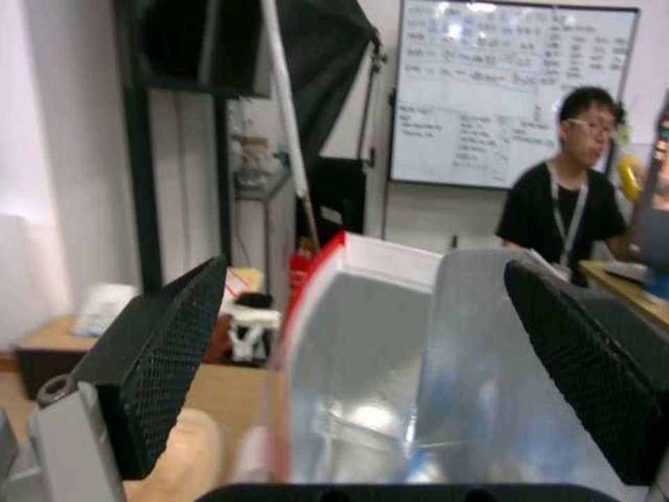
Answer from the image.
Question: Check: the surface at 411,127 nearer than 4 feet to camera? (yes/no)
Answer: No

Question: Distance of the surface at 31,120 from camera < 0.95 feet? (yes/no)
Answer: No

Question: I'm trying to tell which is farther from the camera, the surface at 107,27 or the surface at 237,182.
Answer: The surface at 237,182 is the more distant one.

Question: In this photo, does the surface at 551,115 lie less than 3 feet from the point the shot was taken from? (yes/no)
Answer: No

